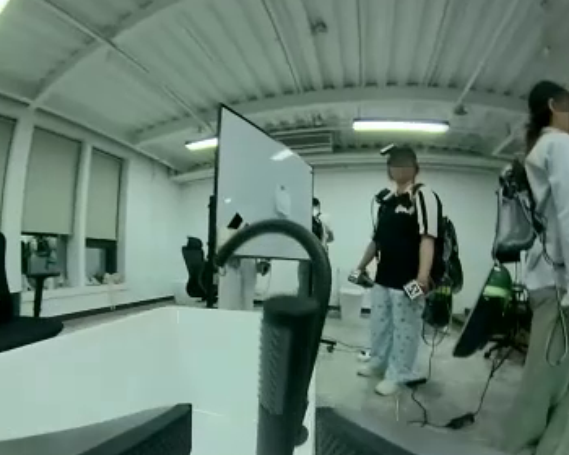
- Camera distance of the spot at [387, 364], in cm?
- It's about 149.6 cm away.
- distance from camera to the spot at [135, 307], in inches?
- The depth is 134.0 in.
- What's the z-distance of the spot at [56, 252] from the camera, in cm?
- Estimated at 255.8 cm.
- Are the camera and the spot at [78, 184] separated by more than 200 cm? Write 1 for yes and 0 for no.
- 1
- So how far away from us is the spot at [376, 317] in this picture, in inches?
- Looks like 60.5 in.
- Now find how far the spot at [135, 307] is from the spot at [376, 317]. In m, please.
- About 3.635 m.
